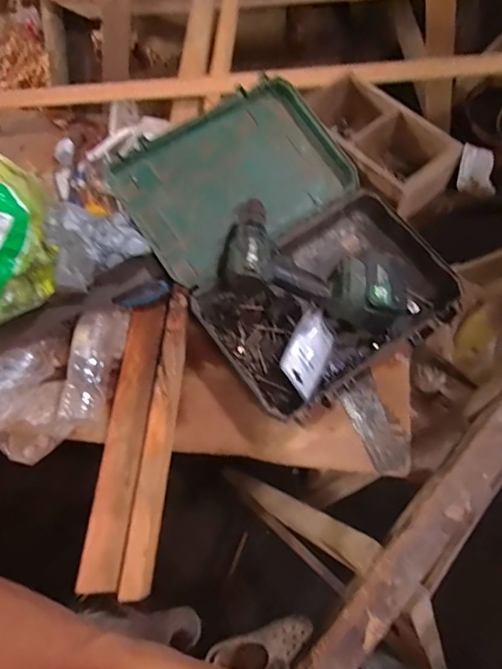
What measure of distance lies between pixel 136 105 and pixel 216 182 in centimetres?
30.0

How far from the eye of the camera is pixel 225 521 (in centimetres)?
134.9

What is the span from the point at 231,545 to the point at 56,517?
581 millimetres

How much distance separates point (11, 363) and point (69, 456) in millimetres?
887

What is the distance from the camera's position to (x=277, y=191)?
80.5 cm

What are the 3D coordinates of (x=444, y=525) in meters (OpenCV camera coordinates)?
(0.258, 0.254, 0.614)

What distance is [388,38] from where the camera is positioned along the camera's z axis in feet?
6.56

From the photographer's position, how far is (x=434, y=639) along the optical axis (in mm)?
779

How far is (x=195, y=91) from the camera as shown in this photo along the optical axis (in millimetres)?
953

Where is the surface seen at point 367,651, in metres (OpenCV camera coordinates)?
(0.137, 0.375, 0.545)

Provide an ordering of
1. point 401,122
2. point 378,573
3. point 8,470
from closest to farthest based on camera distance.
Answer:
point 378,573 < point 401,122 < point 8,470

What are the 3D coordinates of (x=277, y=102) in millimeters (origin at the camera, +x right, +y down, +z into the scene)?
(47, -413, 821)

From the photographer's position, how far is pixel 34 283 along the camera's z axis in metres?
0.66

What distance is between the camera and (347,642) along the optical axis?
21.83 inches

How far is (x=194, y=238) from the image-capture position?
759 mm

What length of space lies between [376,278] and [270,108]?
377mm

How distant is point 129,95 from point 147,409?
66.2cm

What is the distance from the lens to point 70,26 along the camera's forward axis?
4.660 ft

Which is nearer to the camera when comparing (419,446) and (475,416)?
(475,416)

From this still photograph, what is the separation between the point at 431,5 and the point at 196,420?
4.526 ft

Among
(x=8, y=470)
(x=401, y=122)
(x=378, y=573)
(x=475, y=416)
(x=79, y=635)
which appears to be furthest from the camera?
(x=8, y=470)

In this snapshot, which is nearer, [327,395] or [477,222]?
[327,395]

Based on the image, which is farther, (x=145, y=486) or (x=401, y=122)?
(x=401, y=122)
